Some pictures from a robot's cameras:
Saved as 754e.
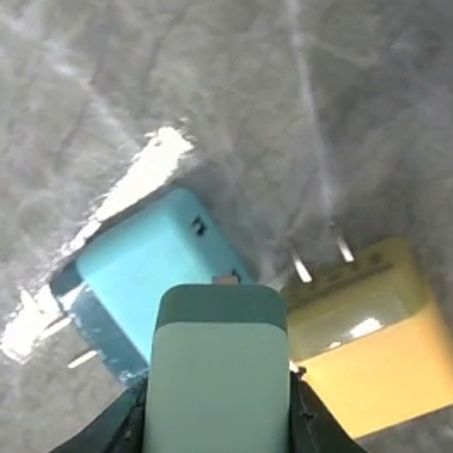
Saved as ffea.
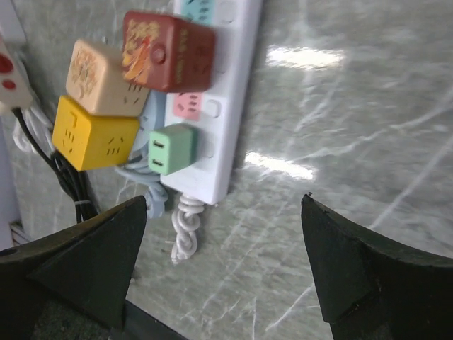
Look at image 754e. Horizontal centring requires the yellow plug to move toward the left.
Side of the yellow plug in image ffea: left.
